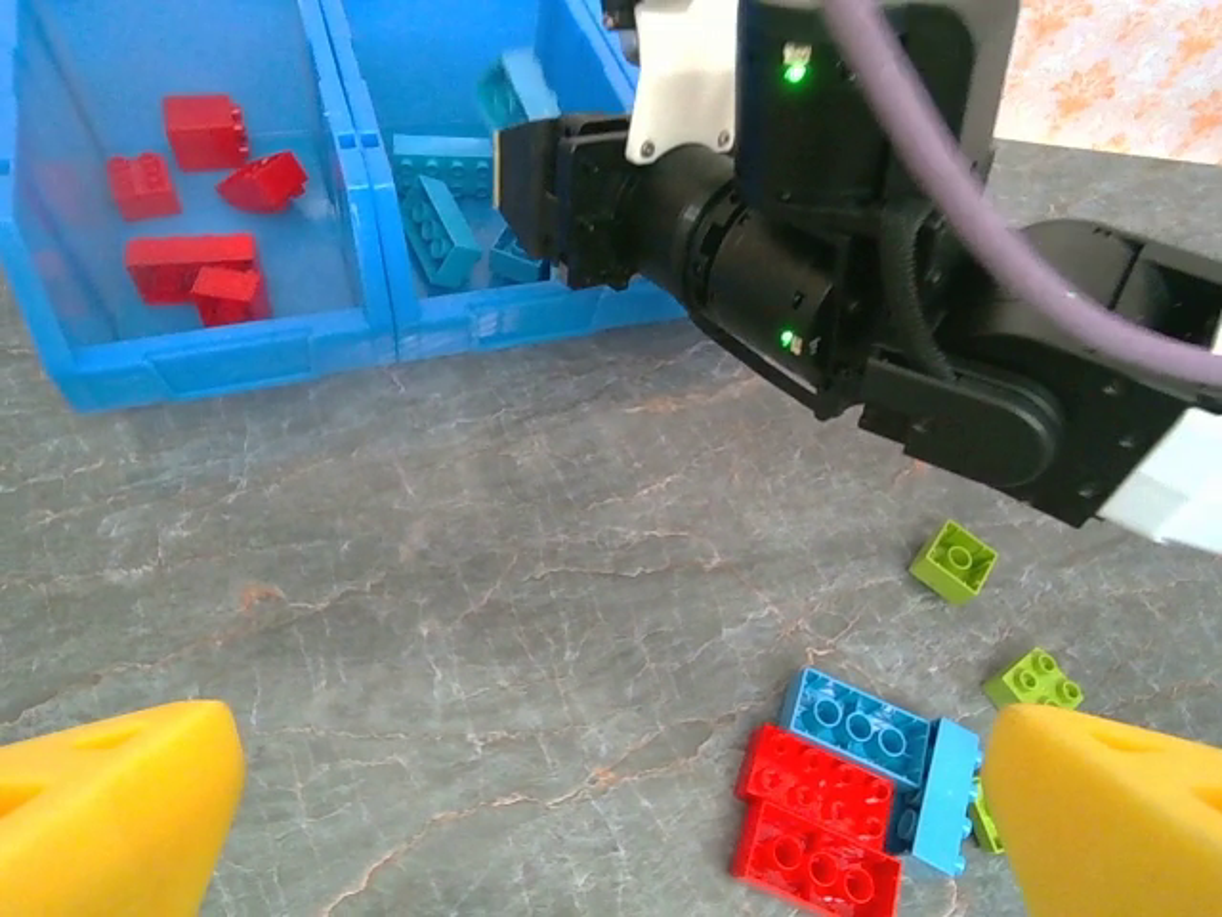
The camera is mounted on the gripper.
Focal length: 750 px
1. Tell me how wide the blue brick @ (833, 715) is. (Unit: mm)
30
2. how long is the blue brick @ (833, 715)
(Unit: mm)
68
3. From this vantage point, how far off is the blue brick @ (833, 715), in mm?
347
